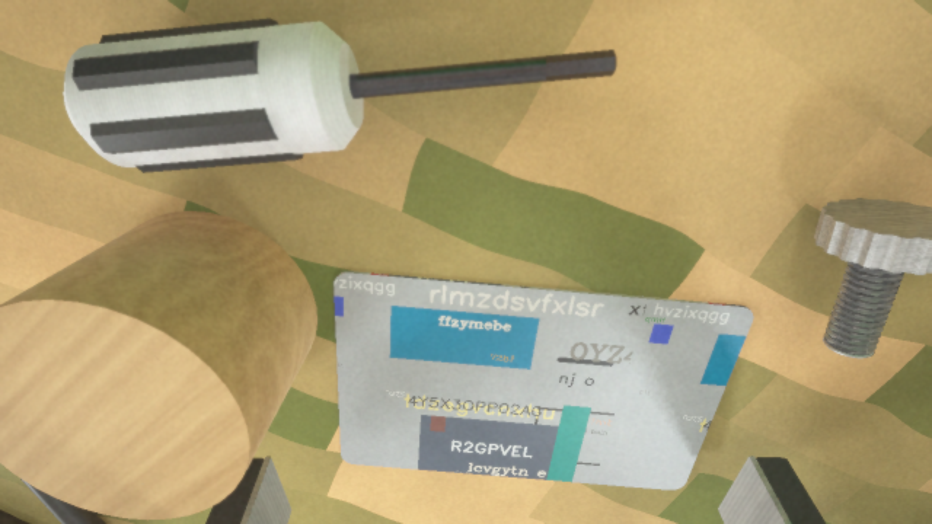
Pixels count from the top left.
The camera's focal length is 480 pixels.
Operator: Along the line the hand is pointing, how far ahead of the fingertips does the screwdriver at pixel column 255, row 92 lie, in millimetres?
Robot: 8 millimetres
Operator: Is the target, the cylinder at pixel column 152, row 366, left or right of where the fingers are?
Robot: Left
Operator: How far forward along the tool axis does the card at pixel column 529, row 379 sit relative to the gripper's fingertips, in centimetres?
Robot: 1.4 centimetres
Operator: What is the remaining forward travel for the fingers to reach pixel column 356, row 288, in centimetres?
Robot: 1.9 centimetres
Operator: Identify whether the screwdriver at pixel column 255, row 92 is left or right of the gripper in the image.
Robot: Left
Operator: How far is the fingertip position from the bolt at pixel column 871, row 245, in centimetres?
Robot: 8.0 centimetres
